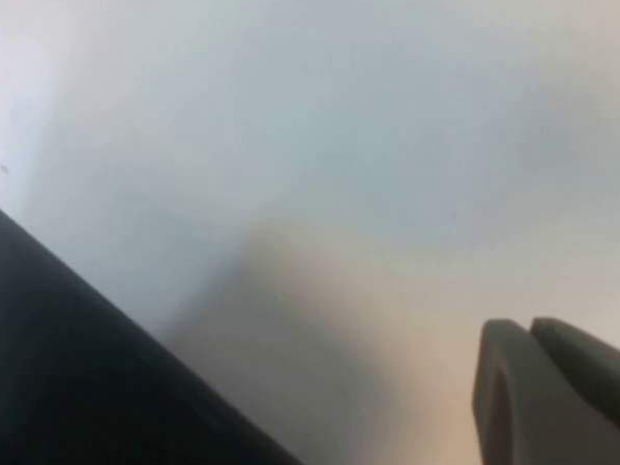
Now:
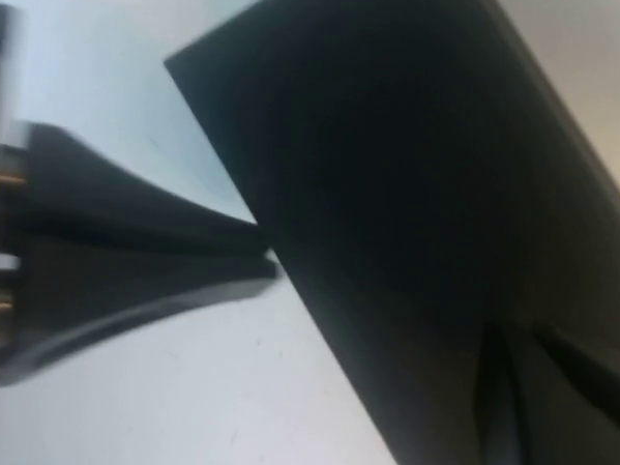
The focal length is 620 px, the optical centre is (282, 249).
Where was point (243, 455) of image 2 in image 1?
out of view
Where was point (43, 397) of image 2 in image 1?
out of view
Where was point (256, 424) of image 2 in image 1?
out of view
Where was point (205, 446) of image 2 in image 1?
out of view
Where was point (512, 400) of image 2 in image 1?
on the gripper
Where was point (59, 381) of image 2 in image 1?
out of view
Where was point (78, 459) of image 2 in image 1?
out of view
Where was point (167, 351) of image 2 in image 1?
out of view
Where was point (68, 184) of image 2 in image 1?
out of view
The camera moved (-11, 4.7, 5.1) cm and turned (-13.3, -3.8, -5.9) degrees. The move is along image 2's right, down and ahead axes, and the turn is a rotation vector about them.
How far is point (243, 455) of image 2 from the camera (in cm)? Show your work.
Match in image 1: out of view, so can't triangulate
Estimated depth ~ 24.1 cm
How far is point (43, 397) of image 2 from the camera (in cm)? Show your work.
Match in image 1: out of view, so can't triangulate
Estimated depth ~ 29.2 cm
